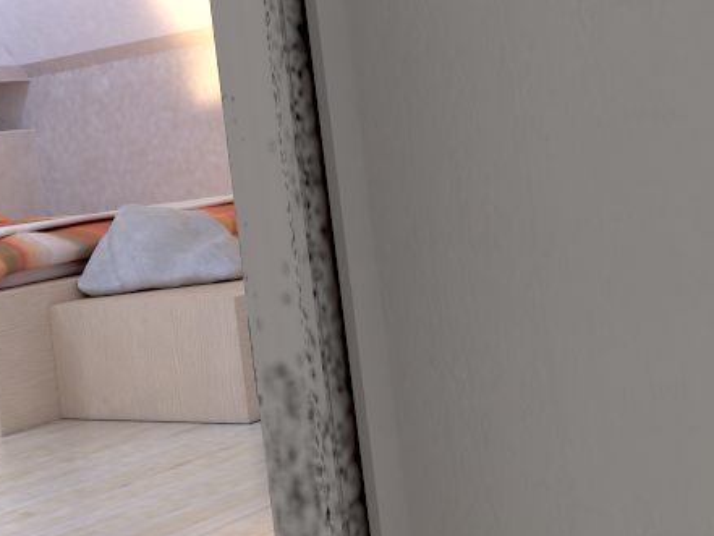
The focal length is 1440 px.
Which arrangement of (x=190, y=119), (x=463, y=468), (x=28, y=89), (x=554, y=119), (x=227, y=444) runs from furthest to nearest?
(x=28, y=89)
(x=190, y=119)
(x=227, y=444)
(x=463, y=468)
(x=554, y=119)

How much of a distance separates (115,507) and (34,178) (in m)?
5.33

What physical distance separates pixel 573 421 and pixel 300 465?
268 mm

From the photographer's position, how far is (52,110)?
7.73 meters

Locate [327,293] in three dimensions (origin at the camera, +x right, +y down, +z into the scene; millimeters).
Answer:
(-31, 27, 1515)

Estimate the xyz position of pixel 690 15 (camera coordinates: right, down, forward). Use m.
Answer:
(0.30, -0.23, 1.31)

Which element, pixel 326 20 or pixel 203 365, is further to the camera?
pixel 203 365

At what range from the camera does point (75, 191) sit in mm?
7710

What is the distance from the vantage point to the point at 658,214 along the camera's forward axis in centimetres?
136

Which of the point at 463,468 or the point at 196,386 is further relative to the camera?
the point at 196,386

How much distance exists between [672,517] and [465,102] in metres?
0.44

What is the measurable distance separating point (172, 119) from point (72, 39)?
2.37 ft

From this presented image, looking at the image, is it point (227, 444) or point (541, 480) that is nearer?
point (541, 480)

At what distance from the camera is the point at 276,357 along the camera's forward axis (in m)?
1.41

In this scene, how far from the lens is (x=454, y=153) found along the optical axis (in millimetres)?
1467

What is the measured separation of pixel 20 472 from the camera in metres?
3.16

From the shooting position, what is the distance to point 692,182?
1.33m

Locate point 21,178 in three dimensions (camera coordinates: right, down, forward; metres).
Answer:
(-1.83, -0.48, 7.72)

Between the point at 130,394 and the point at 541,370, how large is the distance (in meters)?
2.35

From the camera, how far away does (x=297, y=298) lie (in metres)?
1.38

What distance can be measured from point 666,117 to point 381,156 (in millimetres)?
312

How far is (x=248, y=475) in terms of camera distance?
289cm

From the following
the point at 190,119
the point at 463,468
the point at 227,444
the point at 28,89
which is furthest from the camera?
the point at 28,89
